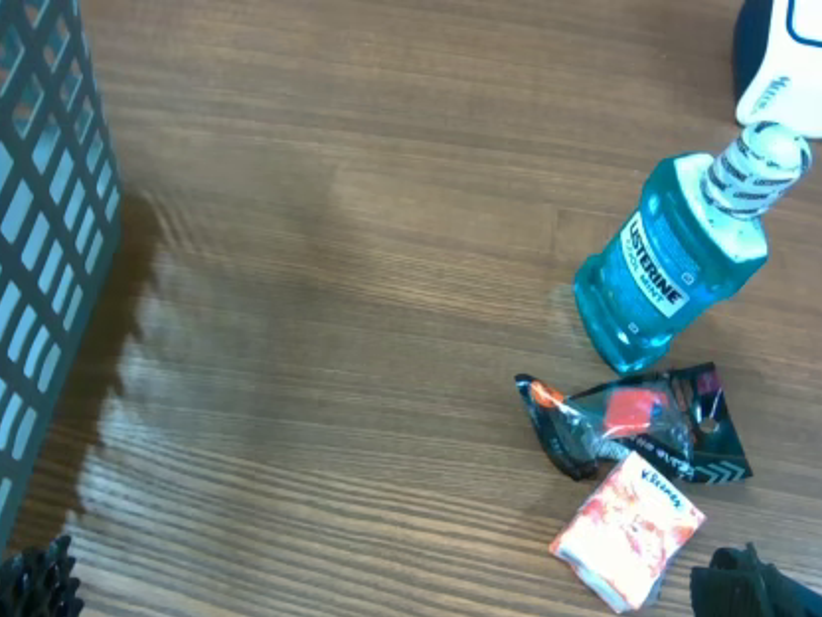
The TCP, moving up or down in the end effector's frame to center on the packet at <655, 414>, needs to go 125 mm down.
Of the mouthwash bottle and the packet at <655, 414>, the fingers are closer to the mouthwash bottle.
